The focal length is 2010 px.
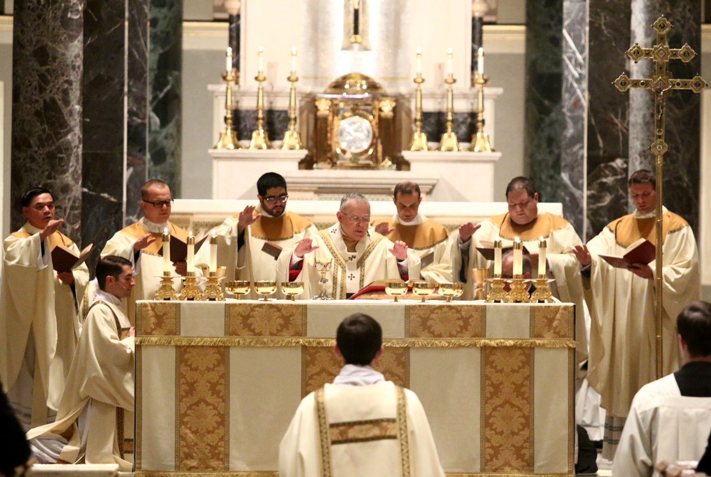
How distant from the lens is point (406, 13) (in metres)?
20.8

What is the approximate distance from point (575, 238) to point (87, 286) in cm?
345

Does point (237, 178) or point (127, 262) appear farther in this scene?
point (237, 178)

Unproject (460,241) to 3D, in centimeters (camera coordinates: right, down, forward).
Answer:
(71, 2, 1364)

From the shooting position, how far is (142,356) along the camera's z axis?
10.1m

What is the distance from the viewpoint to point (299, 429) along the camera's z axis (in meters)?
7.39

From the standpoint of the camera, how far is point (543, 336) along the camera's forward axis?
10070 millimetres

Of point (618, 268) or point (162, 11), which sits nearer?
point (618, 268)

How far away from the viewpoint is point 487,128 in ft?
66.4

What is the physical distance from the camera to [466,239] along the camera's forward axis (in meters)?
13.6

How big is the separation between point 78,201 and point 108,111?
1.40 m

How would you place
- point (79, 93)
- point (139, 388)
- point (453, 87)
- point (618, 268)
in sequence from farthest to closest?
1. point (453, 87)
2. point (79, 93)
3. point (618, 268)
4. point (139, 388)

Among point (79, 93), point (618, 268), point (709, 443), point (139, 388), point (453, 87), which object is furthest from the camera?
point (453, 87)

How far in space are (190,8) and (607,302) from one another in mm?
14492

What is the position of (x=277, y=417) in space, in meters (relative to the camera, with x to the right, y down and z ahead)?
(-0.39, 0.89, 10.02)

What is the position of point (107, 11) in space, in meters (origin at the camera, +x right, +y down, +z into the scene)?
(-2.27, -2.07, 18.36)

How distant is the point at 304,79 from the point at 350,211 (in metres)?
8.47

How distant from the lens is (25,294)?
1341 centimetres

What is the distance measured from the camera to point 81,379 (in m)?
11.3

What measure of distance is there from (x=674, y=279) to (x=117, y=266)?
148 inches

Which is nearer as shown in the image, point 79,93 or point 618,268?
point 618,268

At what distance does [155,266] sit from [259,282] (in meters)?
3.05

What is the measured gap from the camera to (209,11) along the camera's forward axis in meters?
26.8
